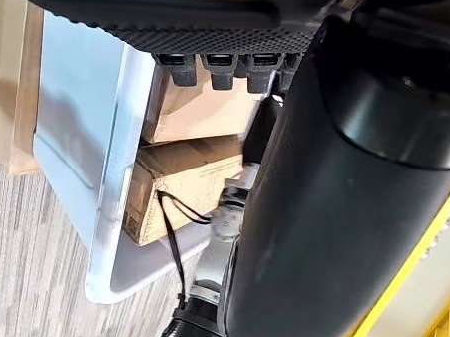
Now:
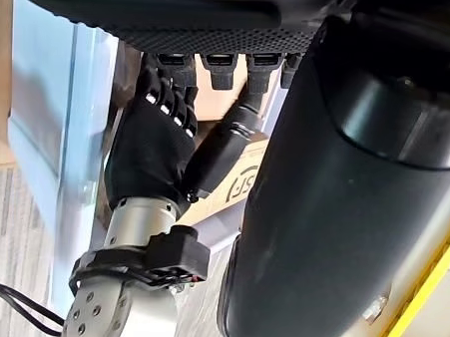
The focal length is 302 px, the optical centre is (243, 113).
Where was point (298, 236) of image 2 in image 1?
on the gripper
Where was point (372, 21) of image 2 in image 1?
on the gripper
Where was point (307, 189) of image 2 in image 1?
on the gripper
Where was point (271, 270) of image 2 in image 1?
on the gripper
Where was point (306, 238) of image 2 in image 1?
on the gripper
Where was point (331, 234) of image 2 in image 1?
on the gripper
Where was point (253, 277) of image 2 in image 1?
on the gripper
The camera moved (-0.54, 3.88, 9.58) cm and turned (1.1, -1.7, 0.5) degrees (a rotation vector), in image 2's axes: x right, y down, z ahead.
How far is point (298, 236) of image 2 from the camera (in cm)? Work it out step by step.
Match in image 1: it moves with the camera, so can't triangulate
Depth ≈ 6.9 cm
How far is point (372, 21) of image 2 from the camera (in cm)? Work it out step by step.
Match in image 1: it moves with the camera, so can't triangulate
Depth ≈ 5.2 cm
